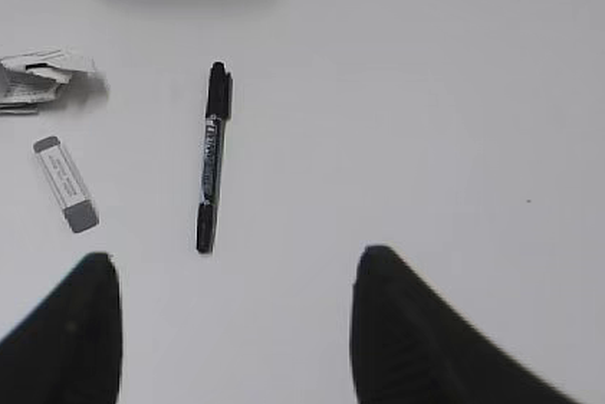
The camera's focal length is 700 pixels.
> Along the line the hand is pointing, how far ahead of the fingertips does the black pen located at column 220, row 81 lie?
32.7 cm.
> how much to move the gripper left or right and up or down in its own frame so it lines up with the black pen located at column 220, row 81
Left: 0.7 cm, down: 6.8 cm.
